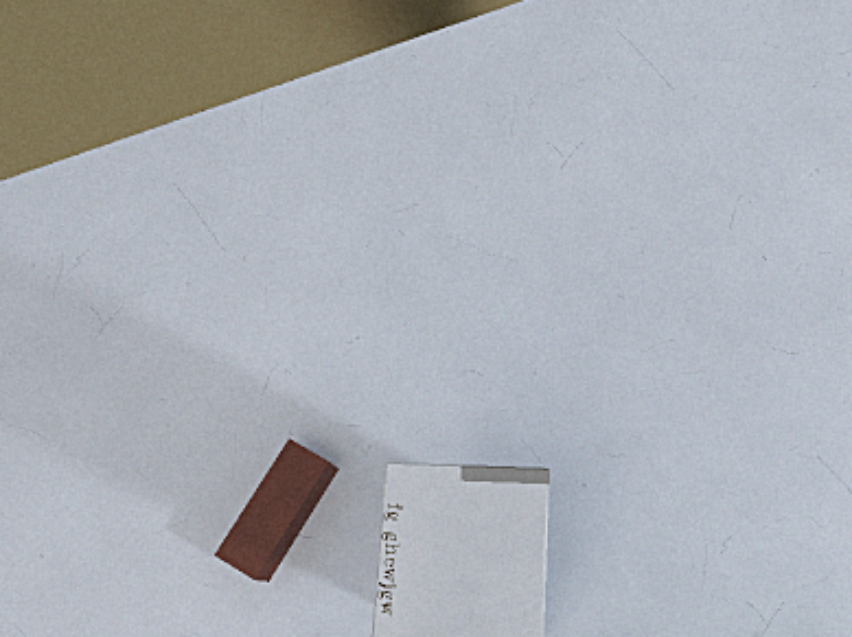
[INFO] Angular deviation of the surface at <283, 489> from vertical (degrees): 90 degrees
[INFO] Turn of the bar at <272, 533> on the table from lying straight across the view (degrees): 58 degrees
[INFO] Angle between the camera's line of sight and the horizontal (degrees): 69 degrees
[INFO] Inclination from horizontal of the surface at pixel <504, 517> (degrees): 0 degrees
